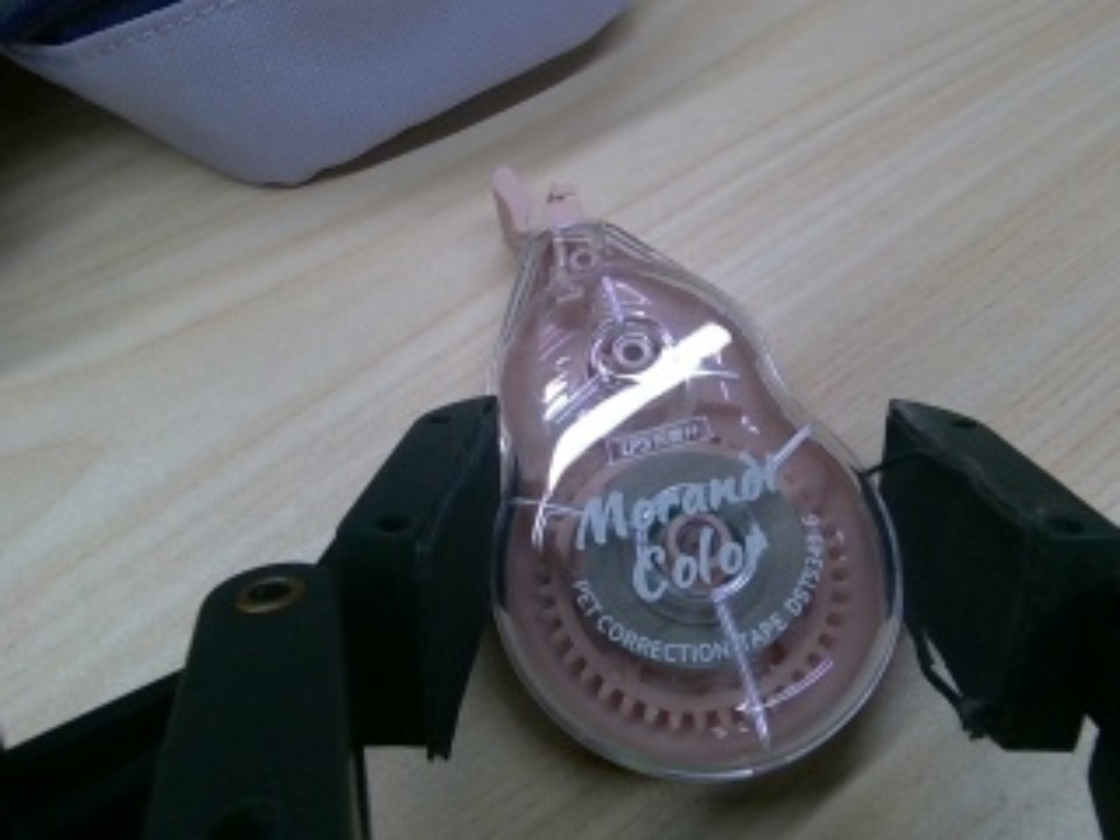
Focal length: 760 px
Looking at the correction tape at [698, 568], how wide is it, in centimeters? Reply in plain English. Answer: The real-world width of the correction tape at [698, 568] is close to 4.1 centimeters.
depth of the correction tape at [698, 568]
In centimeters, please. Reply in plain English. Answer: The correction tape at [698, 568] is at a depth of 7.9 centimeters.
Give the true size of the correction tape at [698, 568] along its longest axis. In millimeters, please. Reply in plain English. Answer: At its longest, the correction tape at [698, 568] measures roughly 58 millimeters.
